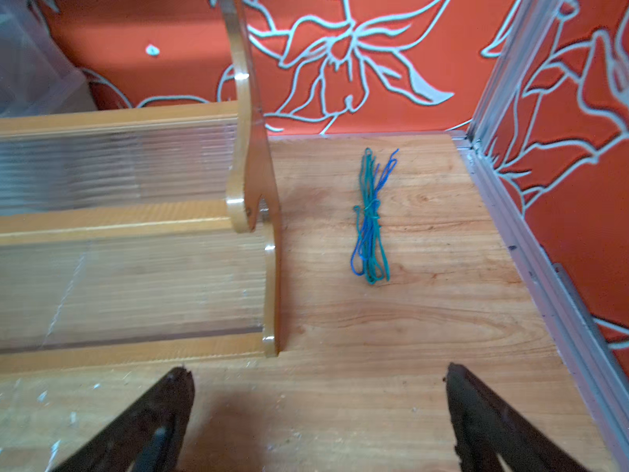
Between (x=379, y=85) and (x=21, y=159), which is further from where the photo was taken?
(x=379, y=85)

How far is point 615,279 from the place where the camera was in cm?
29.6

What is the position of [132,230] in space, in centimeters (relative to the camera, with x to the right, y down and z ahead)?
(-12.2, -0.3, 17.9)

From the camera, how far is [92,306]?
315 millimetres

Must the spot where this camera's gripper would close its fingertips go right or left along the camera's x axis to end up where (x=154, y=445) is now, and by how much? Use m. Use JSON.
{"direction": "left", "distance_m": 0.051}

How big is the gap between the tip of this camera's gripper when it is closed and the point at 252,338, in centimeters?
18.5

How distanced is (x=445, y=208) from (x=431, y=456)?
28.2 centimetres

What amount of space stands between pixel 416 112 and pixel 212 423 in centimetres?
54.3

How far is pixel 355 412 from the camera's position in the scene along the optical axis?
9.68 inches

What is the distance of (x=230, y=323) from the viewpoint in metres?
0.30

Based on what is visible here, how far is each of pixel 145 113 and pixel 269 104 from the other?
277 mm

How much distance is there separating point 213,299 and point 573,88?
52.0 centimetres

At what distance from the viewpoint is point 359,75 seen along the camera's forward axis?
455 millimetres

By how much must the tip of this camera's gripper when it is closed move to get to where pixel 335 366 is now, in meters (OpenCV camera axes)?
(0.020, 0.074, 0.173)

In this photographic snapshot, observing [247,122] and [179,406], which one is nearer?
[179,406]

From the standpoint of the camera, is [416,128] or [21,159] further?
[416,128]

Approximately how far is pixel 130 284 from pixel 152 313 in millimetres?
53

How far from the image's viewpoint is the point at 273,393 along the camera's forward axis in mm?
257

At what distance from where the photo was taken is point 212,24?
16.10 inches

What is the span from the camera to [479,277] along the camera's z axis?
0.32 metres

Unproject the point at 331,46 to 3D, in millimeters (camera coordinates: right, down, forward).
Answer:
(28, -288, 424)

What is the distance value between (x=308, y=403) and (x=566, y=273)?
0.38 m

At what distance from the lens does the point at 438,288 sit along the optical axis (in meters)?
0.32

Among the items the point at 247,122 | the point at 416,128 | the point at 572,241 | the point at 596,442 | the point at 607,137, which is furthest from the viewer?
the point at 416,128

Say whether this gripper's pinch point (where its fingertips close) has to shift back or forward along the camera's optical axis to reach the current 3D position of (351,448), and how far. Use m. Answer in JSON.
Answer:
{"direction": "forward", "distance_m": 0.135}

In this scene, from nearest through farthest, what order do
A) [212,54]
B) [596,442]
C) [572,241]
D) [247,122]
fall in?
[247,122] → [596,442] → [572,241] → [212,54]

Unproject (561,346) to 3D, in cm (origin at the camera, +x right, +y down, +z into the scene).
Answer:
(26.7, 11.1, 28.5)
